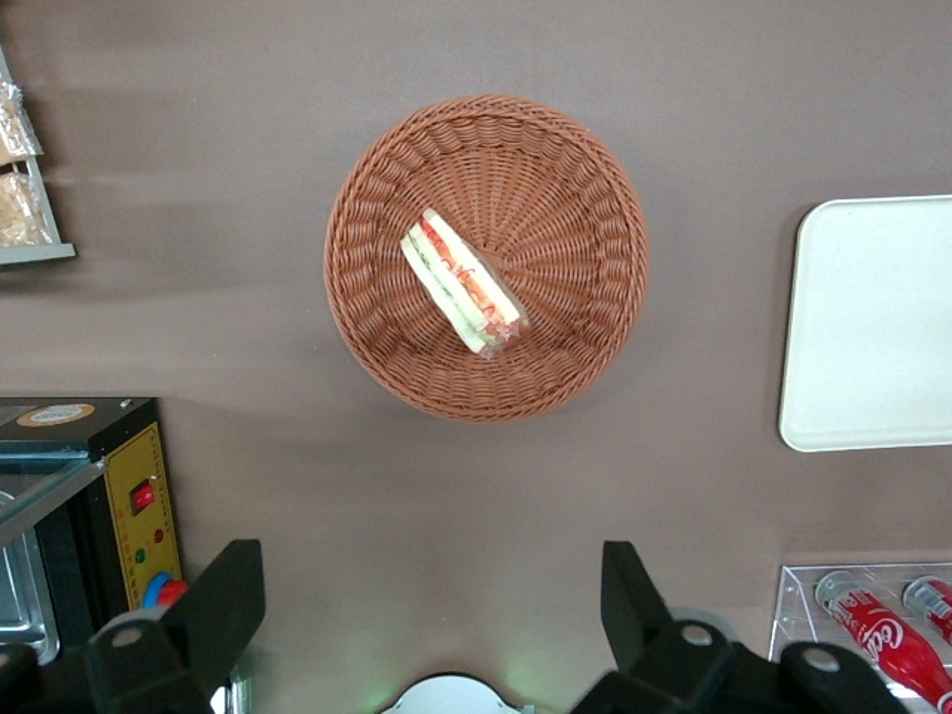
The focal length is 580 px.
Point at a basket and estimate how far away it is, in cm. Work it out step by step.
Pixel: (580, 194)
Edge pixels: (485, 95), (485, 421)
Size in pixels = 421 - 95 = 326 px
Physical size ~ 29.1 cm
Distance from the camera = focal length * physical size / size in pixels = 580 * 29.1 / 326 = 51.8 cm
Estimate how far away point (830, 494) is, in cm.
65.3
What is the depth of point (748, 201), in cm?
56.4
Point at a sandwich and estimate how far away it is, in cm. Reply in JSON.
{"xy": [464, 281], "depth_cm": 48.5}
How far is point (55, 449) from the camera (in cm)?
48.8
